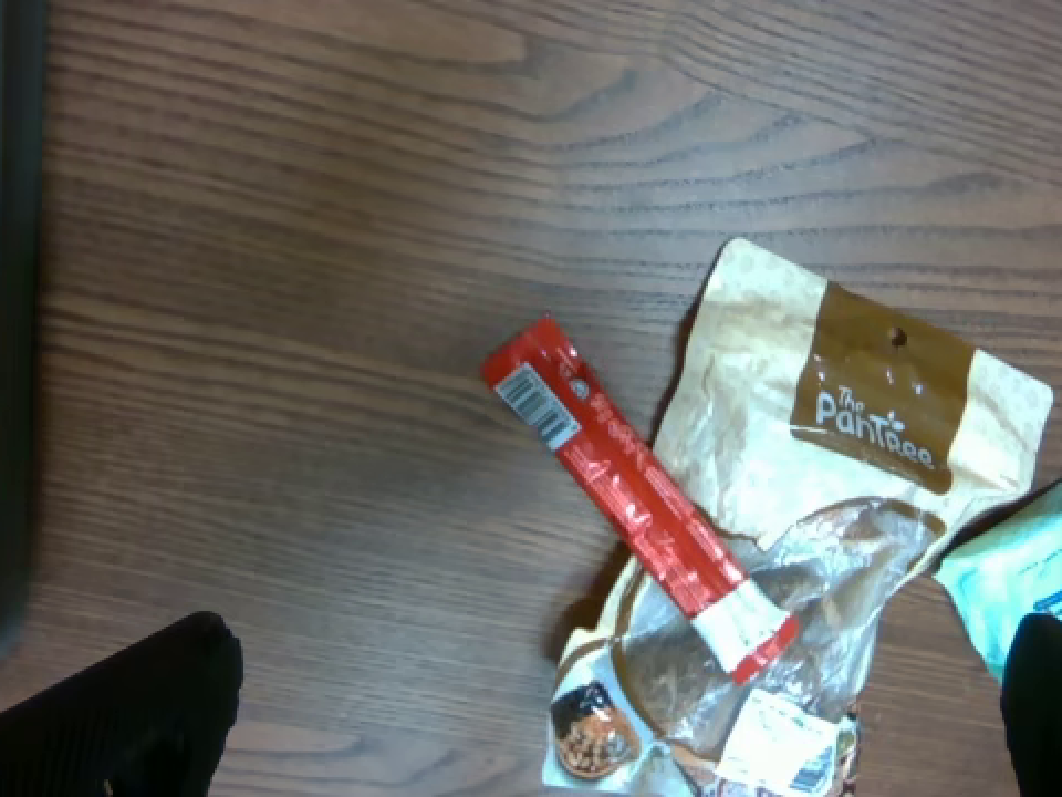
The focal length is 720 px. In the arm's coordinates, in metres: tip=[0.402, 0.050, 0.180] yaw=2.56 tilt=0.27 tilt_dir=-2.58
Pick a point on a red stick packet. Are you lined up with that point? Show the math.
Red stick packet: at (536, 375)
Spot straight below the gripper: (555, 392)
Gap right in the picture ≈ -0.007 m
Gap up in the picture ≈ 0.005 m
Picture right, in the arm's axes = (cos(yaw), sin(yaw)) = (cos(2.56), sin(2.56)) = (-0.836, 0.549)
Picture up, in the arm's axes = (-sin(yaw), cos(yaw)) = (-0.549, -0.836)
Move = gap right × picture right + gap up × picture up = -0.007 × (-0.836, 0.549) + 0.005 × (-0.549, -0.836) = (0.003, -0.008) m
New position = tip + move = (0.402, 0.050) + (0.003, -0.008) = (0.405, 0.042) m
Length of the move = √(0.003² + (-0.008)²) = 0.009 m
Lined up (within 0.02 m)? 0.009 < 0.02, so yes
